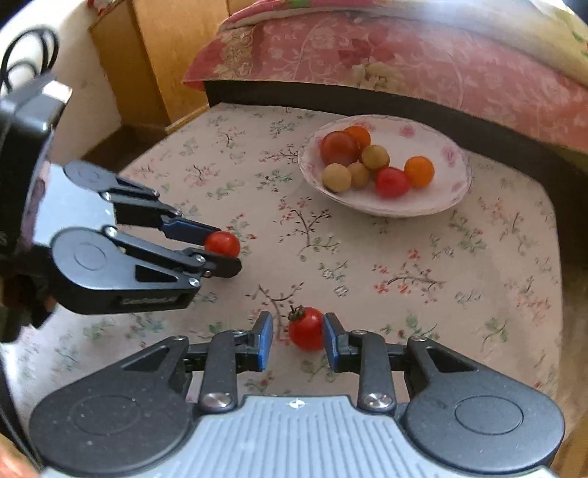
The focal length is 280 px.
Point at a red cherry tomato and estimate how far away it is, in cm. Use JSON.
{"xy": [223, 243], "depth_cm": 20.9}
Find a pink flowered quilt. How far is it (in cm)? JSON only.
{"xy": [468, 72], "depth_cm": 22.8}
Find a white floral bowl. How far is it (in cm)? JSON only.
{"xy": [405, 138], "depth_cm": 29.8}
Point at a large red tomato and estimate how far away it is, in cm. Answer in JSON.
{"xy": [340, 146], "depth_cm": 26.0}
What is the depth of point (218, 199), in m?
0.293
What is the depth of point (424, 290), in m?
0.197
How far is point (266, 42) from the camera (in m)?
0.355
